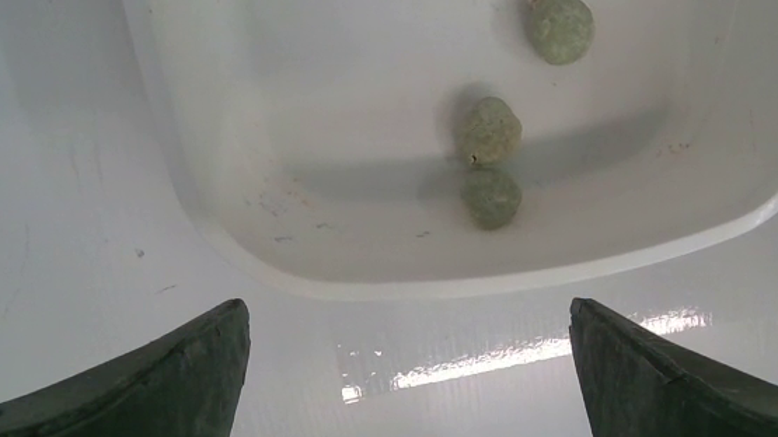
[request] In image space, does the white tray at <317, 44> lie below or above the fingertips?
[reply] Above.
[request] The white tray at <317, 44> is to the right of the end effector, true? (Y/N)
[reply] N.
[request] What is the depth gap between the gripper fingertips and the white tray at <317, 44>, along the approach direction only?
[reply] 16.5 centimeters.
